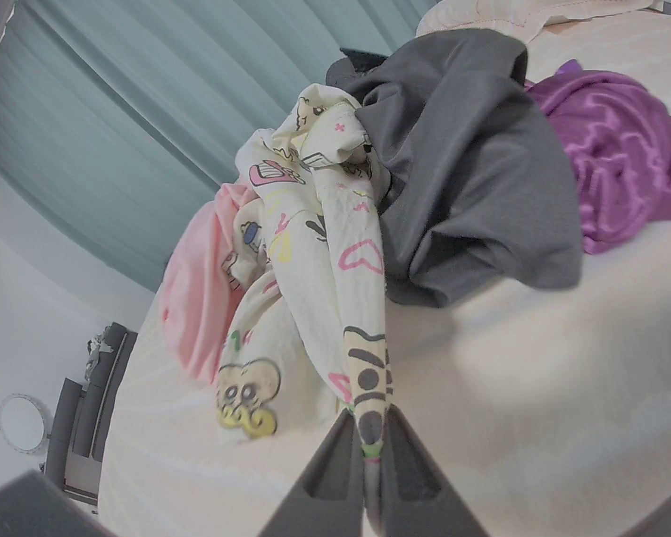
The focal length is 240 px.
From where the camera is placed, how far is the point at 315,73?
1041 mm

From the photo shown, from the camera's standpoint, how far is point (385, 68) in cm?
15.3

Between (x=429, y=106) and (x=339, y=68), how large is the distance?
19.9 centimetres

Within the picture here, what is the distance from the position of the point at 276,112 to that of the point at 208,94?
388 millimetres

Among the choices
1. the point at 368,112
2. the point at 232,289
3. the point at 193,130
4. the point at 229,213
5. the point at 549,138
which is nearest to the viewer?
the point at 549,138

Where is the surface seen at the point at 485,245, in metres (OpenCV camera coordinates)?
(0.068, -0.011, 0.099)

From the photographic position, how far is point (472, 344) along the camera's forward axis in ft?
0.33

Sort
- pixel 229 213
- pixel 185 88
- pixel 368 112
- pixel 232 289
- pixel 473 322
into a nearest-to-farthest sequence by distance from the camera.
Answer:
1. pixel 473 322
2. pixel 368 112
3. pixel 232 289
4. pixel 229 213
5. pixel 185 88

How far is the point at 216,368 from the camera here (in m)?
0.16

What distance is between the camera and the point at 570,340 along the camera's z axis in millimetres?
70

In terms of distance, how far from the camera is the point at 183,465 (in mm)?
202

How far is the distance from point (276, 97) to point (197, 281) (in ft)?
4.37

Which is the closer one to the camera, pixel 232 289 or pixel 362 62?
pixel 232 289

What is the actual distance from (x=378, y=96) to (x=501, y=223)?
13.8 centimetres

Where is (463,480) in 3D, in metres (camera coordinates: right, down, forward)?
(0.050, 0.086, 0.070)

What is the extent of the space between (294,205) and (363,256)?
0.166 feet

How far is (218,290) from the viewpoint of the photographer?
0.522 feet

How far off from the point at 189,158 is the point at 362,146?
5.304 feet

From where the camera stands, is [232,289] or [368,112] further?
[232,289]

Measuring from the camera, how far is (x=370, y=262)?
0.309ft

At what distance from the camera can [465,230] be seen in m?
0.09

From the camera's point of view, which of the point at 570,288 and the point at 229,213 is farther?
the point at 229,213

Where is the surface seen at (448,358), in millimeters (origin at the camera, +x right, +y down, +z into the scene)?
(53, 43, 103)
